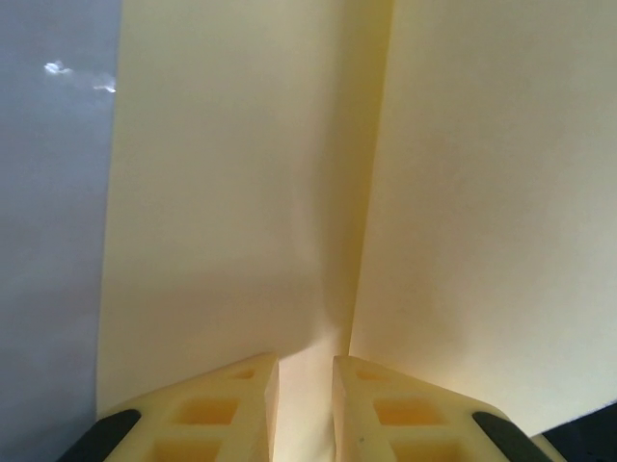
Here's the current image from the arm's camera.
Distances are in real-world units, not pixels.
From point (504,131) to point (259,258) it is 5.4 cm.
The z-distance from the camera to point (259,258) is 7.4 cm.
distance from point (178,355) to point (61,51) is roughly 5.0 cm
